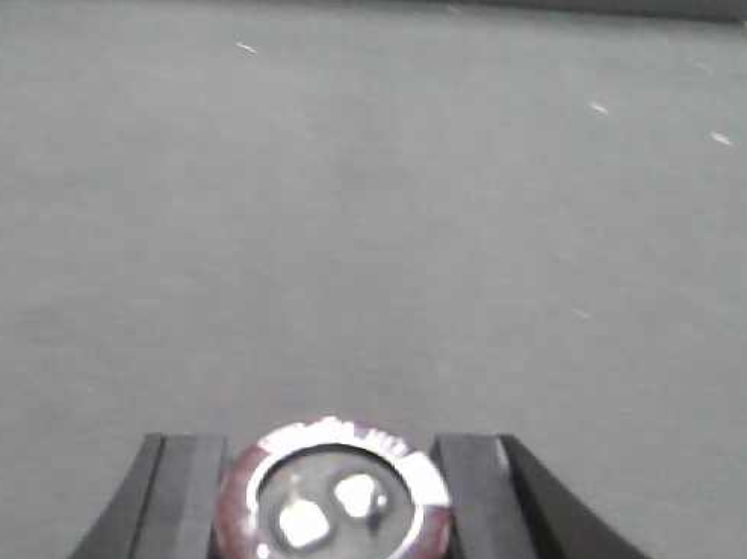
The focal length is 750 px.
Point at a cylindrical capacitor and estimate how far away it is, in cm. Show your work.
Location: (334, 514)
Edge pixels: (218, 545), (446, 545)
Size in pixels = 446 - 218 = 228 px
Real size ≈ 2.7 cm
Distance = focal length * real size / size in pixels = 750 * 2.7 / 228 = 8.9 cm
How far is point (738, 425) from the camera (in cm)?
40.1
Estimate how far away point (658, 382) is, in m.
0.42
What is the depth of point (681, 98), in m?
0.63
